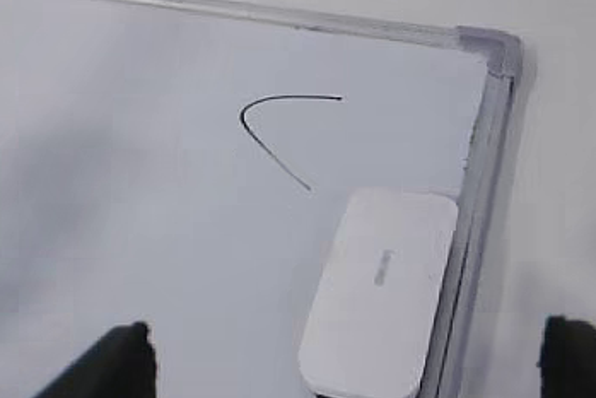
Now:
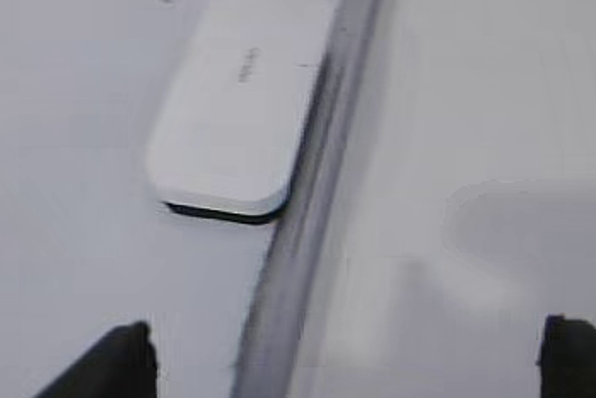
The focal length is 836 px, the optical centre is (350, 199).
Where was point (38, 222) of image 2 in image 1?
out of view
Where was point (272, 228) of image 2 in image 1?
out of view
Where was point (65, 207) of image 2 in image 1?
[228, 394]
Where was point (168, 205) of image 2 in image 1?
[317, 396]
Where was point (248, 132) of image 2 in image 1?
[385, 334]
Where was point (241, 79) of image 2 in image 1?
[378, 281]
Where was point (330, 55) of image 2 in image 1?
[455, 245]
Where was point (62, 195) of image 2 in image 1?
[225, 382]
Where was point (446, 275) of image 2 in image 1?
out of view
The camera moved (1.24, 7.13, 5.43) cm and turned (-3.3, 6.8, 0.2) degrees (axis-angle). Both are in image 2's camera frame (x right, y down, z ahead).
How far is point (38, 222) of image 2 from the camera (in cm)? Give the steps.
In image 1: out of view, so can't triangulate
Estimated depth: about 36.2 cm
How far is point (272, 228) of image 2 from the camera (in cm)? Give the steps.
In image 1: out of view, so can't triangulate
Estimated depth: about 36.2 cm
